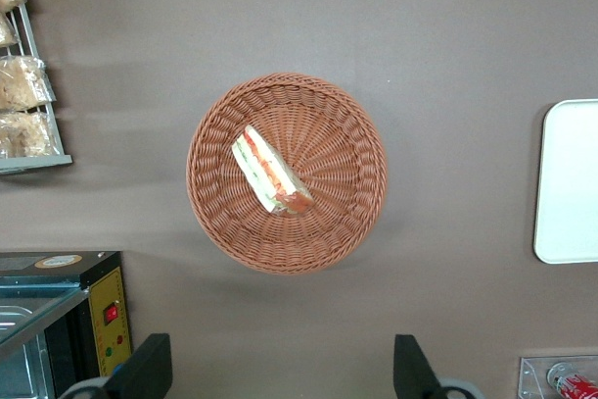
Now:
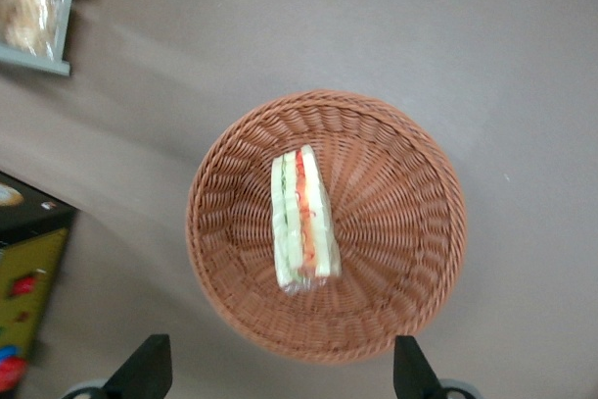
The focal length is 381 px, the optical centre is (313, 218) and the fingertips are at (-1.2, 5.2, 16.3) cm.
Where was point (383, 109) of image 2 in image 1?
[280, 77]
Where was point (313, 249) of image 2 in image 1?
[278, 180]
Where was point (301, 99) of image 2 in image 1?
[227, 97]
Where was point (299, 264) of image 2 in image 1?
[275, 193]
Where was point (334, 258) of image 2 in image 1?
[298, 184]
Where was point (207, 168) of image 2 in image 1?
[192, 172]
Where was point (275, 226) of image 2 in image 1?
[251, 184]
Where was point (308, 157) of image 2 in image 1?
[251, 132]
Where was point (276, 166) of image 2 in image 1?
[234, 148]
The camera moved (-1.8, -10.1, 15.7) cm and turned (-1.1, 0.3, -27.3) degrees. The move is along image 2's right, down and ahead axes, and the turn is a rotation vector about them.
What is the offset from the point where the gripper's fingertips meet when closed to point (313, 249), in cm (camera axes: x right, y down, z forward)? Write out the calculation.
In image 1: (278, 180)
Lens distortion: small
With the camera's turn undone = (278, 180) rotated by (1.1, -0.3, 27.3) degrees = (299, 161)
Shift in y = 161 - 249 = -88 px
Pixels from centre = 161 - 218 = -57 px
Depth = (focal length · move down - pixels from centre · move ahead) / shift = (381 · (-10.1) - (-57) · 15.7) / (-88) = (-3848.1 - (-894.9)) / (-88) = -2953.2 / (-88) = 33.6 cm
Right of the camera = (x - centre x) · depth / focal length = (313 - 313) · 33.6 / 381 = 0.0 cm
Down from the camera = (y - centre y) · depth / focal length = (249 - 218) · 33.6 / 381 = 2.7 cm
Offset = (right, down, depth) - fingertips = (0.0, 2.7, 33.6) - (-1.2, 5.2, 16.3) = (1.2, -2.5, 17.3) cm
Between the fingers? no
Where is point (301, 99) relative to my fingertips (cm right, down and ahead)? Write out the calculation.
In image 1: (227, 97)
Lens distortion: small
With the camera's turn undone = (227, 97) rotated by (1.1, -0.3, 27.3) degrees = (292, 62)
Shift in y = 62 - 99 = -37 px
Pixels from centre = 62 - 218 = -156 px
Depth = (focal length · move down - pixels from centre · move ahead) / shift = (381 · (-10.1) - (-156) · 15.7) / (-37) = (-3848.1 - (-2449.2)) / (-37) = -1398.9 / (-37) = 37.8 cm
Right of the camera = (x - centre x) · depth / focal length = (301 - 313) · 37.8 / 381 = -1.2 cm
Down from the camera = (y - centre y) · depth / focal length = (99 - 218) · 37.8 / 381 = -11.8 cm
Offset = (right, down, depth) - fingertips = (-1.2, -11.8, 37.8) - (-1.2, 5.2, 16.3) = (0.0, -17.0, 21.5) cm
Between the fingers? no
